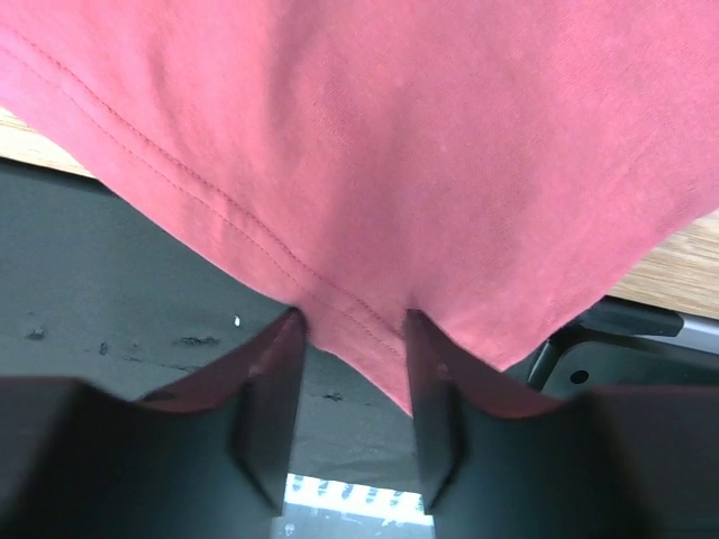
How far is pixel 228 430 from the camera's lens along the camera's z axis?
0.062 m

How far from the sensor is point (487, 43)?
114mm

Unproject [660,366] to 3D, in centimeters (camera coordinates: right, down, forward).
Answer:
(10.3, 3.4, 15.0)

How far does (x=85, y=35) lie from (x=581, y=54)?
13.1 cm

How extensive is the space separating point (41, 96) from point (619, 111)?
0.531ft

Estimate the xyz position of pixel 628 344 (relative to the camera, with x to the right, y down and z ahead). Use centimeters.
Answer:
(9.0, 2.5, 14.7)

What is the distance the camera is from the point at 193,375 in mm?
88

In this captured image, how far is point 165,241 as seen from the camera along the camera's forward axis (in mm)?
140

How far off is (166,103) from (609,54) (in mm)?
121

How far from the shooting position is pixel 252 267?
0.142 metres

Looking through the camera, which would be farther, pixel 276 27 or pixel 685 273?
pixel 685 273

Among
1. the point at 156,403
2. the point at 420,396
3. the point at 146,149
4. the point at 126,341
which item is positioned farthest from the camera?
the point at 126,341

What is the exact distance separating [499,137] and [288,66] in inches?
2.44

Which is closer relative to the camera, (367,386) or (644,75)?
(644,75)

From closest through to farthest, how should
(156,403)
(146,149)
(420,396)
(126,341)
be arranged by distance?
1. (156,403)
2. (420,396)
3. (146,149)
4. (126,341)

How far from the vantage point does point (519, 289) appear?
142 millimetres

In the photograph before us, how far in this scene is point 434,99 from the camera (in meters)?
0.121

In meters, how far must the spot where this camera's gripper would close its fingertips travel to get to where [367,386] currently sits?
0.030

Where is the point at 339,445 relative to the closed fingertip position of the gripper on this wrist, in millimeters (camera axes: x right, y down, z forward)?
(-6, 54, 29)

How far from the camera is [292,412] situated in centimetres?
12.0

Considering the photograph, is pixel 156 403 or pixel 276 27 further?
pixel 276 27

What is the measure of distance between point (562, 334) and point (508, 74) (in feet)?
0.289

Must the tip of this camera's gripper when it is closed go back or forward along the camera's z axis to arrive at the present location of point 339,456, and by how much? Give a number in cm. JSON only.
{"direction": "forward", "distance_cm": 3.2}

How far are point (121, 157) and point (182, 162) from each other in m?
0.018

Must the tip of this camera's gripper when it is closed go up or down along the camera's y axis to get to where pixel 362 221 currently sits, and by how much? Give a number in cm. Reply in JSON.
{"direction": "up", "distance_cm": 3.3}

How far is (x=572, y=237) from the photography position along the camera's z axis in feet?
0.445

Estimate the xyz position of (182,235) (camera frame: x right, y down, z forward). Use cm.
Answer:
(-5.6, -1.1, 13.7)
